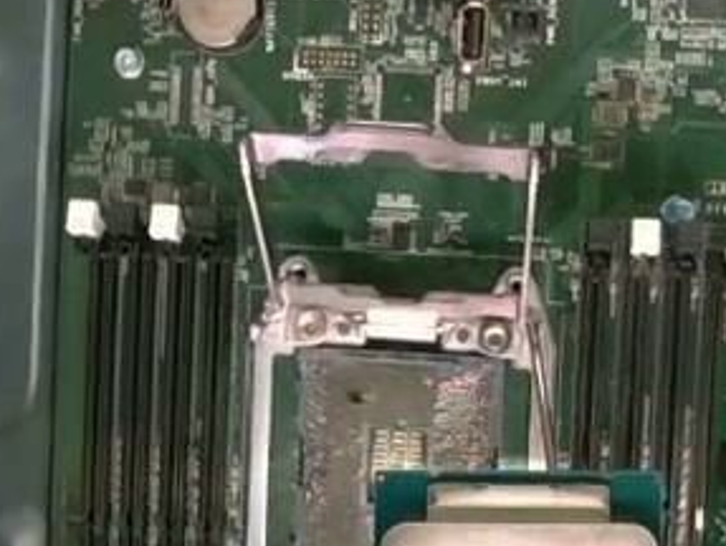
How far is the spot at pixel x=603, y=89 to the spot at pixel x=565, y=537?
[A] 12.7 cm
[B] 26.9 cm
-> A
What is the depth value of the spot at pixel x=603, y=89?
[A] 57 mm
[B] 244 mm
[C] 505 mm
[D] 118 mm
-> B
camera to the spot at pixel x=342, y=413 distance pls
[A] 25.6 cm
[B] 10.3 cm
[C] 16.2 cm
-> A
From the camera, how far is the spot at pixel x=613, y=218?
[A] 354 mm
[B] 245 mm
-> B
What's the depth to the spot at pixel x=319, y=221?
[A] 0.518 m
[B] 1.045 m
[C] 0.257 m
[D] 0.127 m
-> C
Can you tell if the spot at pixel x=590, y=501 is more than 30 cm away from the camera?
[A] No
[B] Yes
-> A
